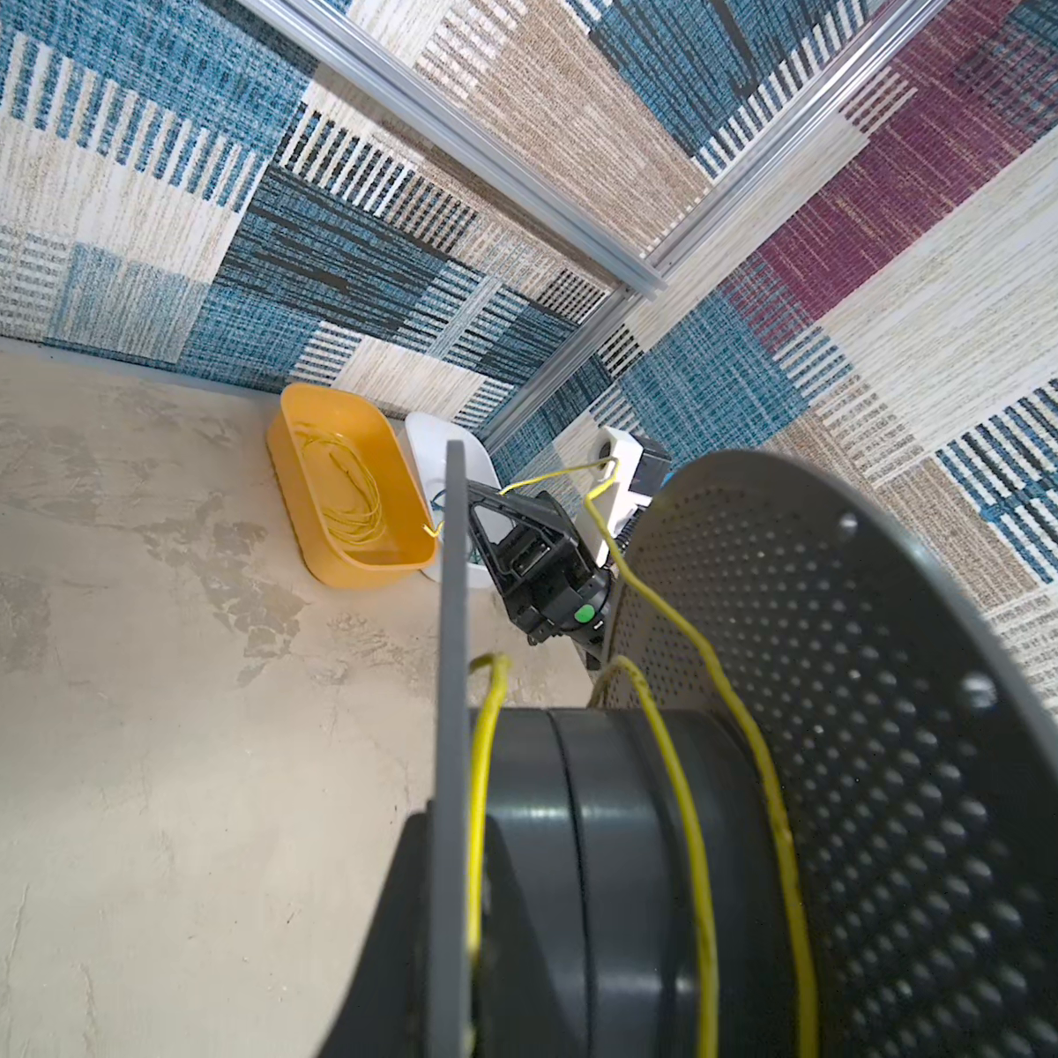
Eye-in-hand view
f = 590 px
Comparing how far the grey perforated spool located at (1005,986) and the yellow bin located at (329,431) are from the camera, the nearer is the grey perforated spool.
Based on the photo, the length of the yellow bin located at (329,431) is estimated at 25.9 centimeters.
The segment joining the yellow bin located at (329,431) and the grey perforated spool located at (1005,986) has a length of 76.9 centimeters.
